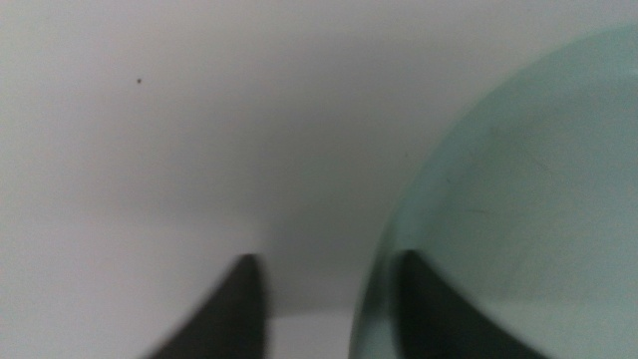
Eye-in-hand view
Could you estimate how far the mint bowl at (527, 199) is from the camera?
12.5 centimeters

Distance of the surface at (562, 95) relative to the surface at (542, 42)?
2.2 centimeters

